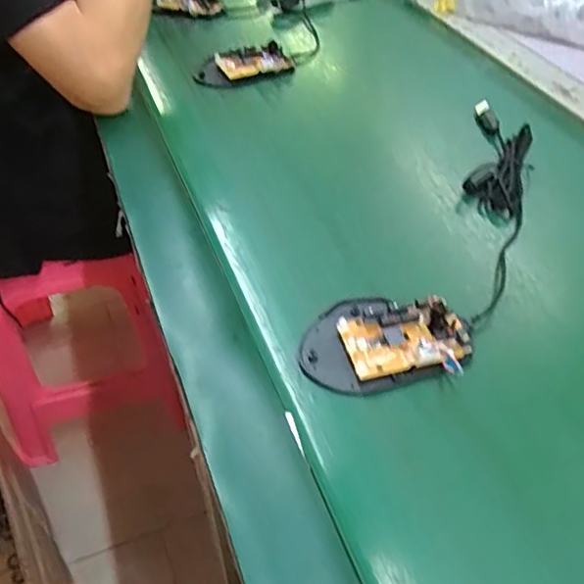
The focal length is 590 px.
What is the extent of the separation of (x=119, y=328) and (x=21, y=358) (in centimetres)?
53.1

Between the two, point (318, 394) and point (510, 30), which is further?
point (510, 30)

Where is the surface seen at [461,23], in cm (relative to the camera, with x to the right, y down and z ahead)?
(21.2, -33.8, 73.6)

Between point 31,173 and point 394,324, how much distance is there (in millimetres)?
612

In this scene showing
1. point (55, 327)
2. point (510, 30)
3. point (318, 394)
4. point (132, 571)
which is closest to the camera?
point (318, 394)

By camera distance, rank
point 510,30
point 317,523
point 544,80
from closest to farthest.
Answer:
point 317,523, point 544,80, point 510,30

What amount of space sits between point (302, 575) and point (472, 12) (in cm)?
70.1

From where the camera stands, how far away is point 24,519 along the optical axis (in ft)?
2.626

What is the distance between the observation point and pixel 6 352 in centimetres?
93.4

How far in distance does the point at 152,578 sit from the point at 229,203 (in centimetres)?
64.2

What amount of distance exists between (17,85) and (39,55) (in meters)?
0.169

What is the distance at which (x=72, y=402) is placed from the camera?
40.16 inches

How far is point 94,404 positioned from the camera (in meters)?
1.049

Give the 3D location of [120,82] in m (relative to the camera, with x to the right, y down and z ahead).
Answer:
(-0.162, -0.197, 0.553)

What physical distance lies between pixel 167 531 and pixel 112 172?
737 mm

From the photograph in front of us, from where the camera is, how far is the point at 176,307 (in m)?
0.405

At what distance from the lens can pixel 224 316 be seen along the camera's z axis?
398mm

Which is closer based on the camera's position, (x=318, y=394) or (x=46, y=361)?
(x=318, y=394)

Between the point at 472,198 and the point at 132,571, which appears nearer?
the point at 472,198

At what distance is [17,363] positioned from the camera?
3.100ft

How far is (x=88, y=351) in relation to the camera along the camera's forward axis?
147.1 centimetres

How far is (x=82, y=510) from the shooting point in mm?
1068

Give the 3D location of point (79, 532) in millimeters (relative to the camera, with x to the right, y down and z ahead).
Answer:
(-377, 427, 1042)
